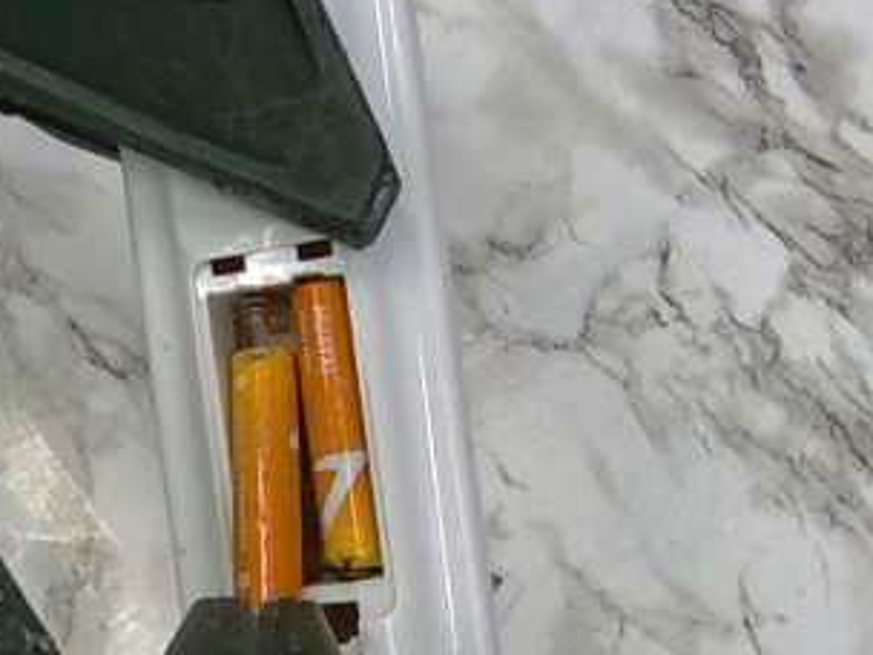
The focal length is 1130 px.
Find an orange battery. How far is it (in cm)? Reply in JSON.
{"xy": [323, 326], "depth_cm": 16.7}
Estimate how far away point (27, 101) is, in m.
0.158
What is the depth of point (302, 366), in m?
0.168
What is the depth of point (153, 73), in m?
0.158
